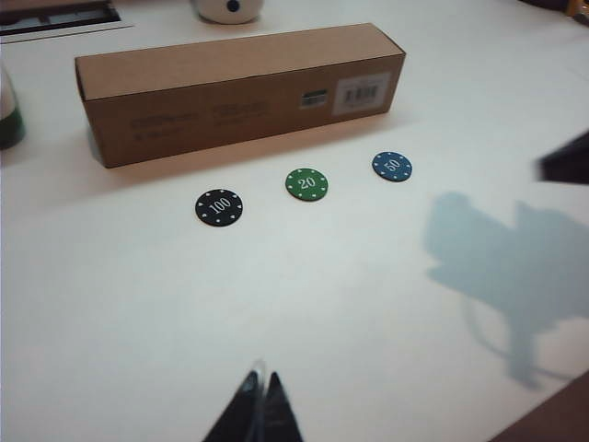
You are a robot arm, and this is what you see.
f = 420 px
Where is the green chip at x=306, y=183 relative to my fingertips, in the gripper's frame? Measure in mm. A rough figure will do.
Right 10 millimeters, then down 71 millimeters, then forward 278 millimeters
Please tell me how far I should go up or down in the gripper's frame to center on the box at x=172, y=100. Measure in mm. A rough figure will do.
Up 1 millimeter
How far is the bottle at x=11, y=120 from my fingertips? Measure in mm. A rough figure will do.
364 millimeters
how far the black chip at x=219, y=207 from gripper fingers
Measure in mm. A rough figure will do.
262 millimeters
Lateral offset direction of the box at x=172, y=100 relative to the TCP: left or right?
Left
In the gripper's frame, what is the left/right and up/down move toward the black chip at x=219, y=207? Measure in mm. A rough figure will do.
Left 62 millimeters, then down 77 millimeters
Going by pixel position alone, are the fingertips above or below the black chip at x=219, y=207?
Below
